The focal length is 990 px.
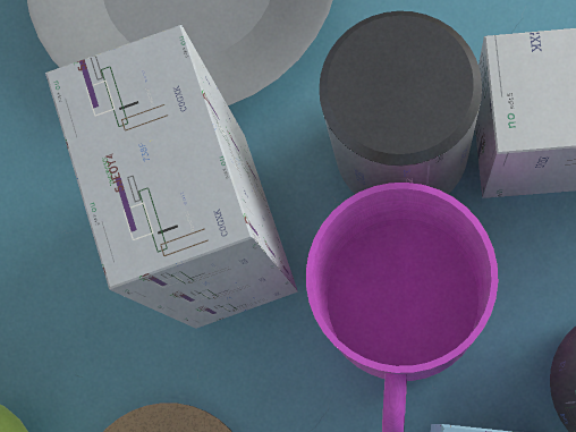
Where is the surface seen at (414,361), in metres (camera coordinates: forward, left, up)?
(0.519, -0.067, -0.077)

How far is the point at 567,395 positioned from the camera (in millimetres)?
455

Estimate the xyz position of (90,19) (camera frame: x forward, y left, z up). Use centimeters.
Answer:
(57.7, 11.5, 11.4)

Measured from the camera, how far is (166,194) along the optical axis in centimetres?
38.9

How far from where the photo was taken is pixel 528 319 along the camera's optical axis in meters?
0.520

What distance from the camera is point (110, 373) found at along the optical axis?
541 mm

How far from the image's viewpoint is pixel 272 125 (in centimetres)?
56.0

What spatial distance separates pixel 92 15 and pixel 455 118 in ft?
0.814

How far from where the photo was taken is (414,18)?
0.446 meters

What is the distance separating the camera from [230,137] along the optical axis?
0.451 meters

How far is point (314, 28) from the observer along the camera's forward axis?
0.545 meters

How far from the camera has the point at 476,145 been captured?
543 mm

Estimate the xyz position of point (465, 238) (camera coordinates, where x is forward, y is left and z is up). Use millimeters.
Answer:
(489, -89, -11)
